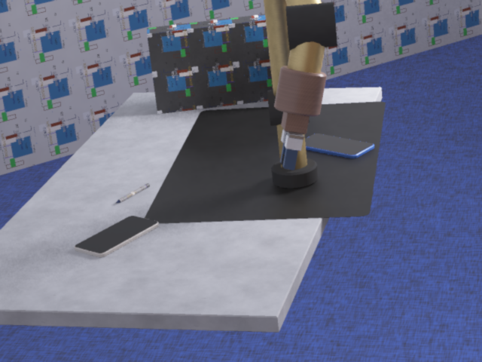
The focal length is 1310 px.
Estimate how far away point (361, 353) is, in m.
3.82
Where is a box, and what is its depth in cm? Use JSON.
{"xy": [210, 63], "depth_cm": 306.1}
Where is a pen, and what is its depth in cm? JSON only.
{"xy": [132, 193], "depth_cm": 262.6}
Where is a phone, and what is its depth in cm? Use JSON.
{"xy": [337, 145], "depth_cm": 275.1}
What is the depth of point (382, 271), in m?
4.30
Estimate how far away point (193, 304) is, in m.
2.16
